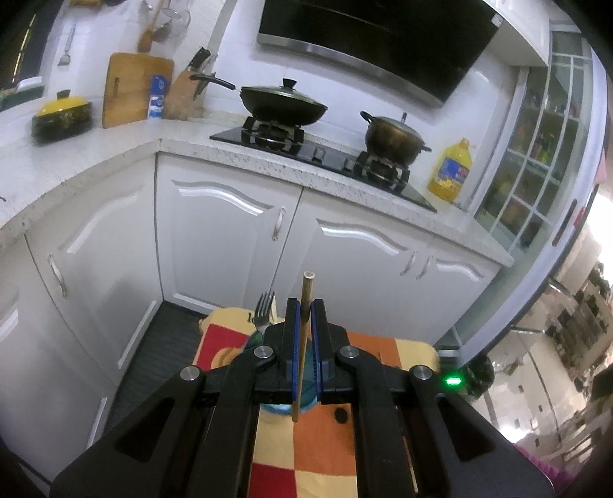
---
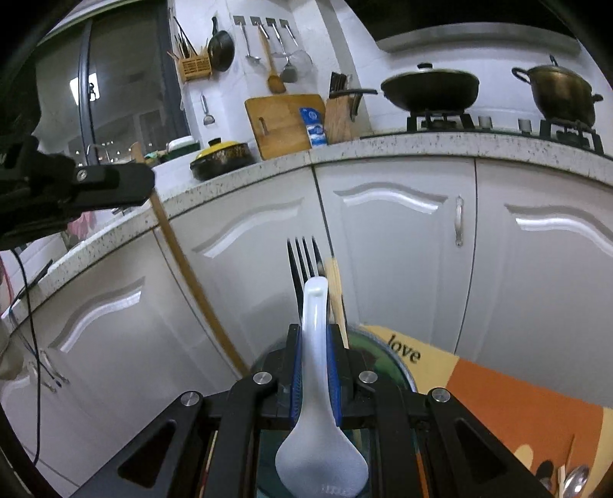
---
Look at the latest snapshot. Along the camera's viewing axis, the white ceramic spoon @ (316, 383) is 10.0 centimetres out.
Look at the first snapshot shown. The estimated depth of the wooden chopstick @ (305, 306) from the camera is 12.1 centimetres.
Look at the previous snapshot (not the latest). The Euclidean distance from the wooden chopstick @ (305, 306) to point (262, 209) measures 56.9 centimetres.
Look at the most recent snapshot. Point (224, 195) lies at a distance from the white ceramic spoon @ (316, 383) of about 50.2 centimetres.
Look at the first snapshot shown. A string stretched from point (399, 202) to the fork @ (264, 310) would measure 51.3 centimetres.
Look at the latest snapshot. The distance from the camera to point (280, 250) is 65.0 centimetres.
